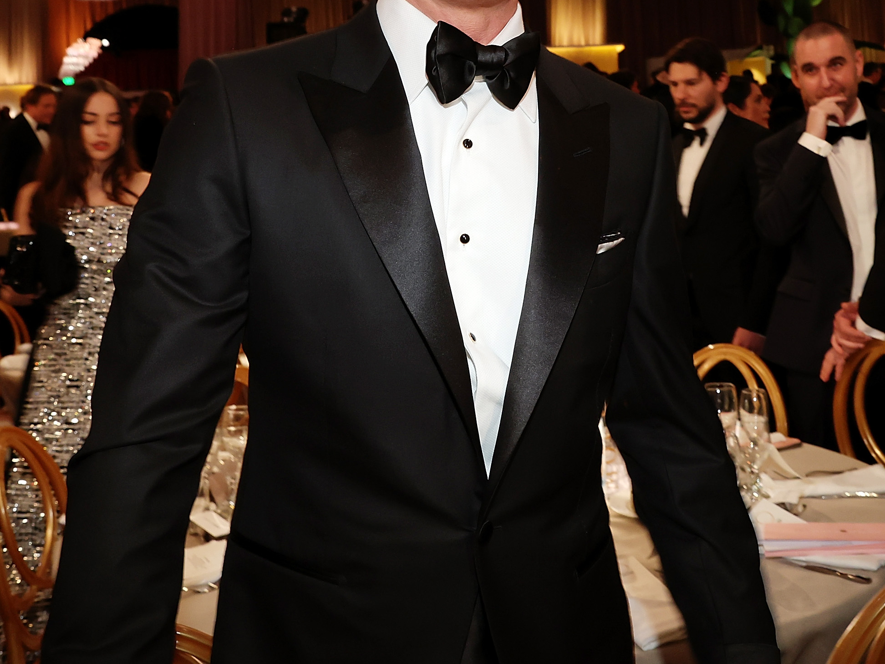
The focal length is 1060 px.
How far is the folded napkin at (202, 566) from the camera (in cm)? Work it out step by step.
Endpoints: (205, 542), (205, 592)
Physical size ≈ 9.3 cm
Size in the image = 592 - 542 = 50 px
Distance from the camera = focal length · physical size / size in the image = 1060 · 9.3 / 50 = 197.2 cm
